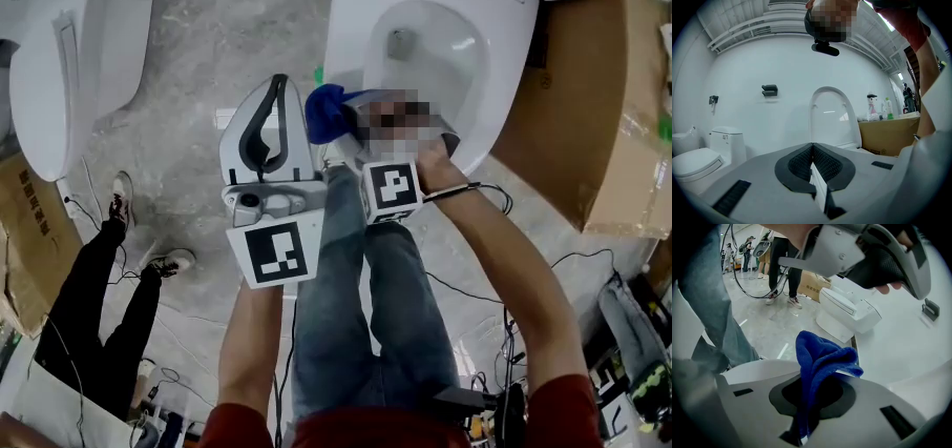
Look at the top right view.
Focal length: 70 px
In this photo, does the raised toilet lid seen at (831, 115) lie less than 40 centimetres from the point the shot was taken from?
no

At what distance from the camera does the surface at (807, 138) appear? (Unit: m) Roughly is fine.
0.77 metres.

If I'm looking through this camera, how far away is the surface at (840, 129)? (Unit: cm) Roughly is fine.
Estimated at 50 centimetres.

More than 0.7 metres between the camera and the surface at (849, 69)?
yes

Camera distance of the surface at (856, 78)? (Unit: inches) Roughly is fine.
Depth: 46 inches.

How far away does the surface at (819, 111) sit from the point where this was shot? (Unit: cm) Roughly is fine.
It's about 53 centimetres away.

